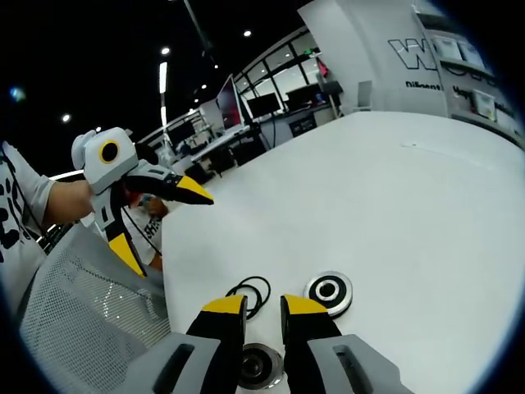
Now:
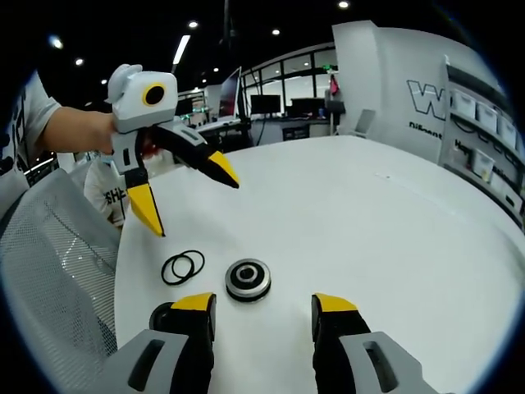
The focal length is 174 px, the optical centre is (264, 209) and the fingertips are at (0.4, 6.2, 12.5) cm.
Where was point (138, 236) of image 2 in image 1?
[183, 273]
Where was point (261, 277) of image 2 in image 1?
[343, 291]
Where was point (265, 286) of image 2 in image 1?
[350, 298]
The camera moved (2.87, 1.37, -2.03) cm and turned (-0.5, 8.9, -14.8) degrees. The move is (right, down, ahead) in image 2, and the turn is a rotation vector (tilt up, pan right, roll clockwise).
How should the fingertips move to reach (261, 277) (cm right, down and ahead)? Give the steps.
Same point in image 1: (343, 291)
Lens distortion: too large to triangulate
Depth by eye ≈ 14.5 cm
Right of the camera ≈ -0.3 cm
Down from the camera ≈ 6.0 cm
Offset = (right, down, depth) − fingertips = (-0.3, 6.0, 14.5) − (0.4, 6.2, 12.5) = (-0.7, -0.2, 2.0) cm
Between the fingers? no
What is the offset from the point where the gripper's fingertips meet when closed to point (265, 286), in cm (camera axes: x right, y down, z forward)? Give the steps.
Same point in image 1: (350, 298)
Lens distortion: too large to triangulate
Depth by eye ≈ 13.9 cm
Right of the camera ≈ 0.1 cm
Down from the camera ≈ 6.5 cm
Offset = (right, down, depth) − fingertips = (0.1, 6.5, 13.9) − (0.4, 6.2, 12.5) = (-0.3, 0.3, 1.4) cm
Between the fingers? maybe
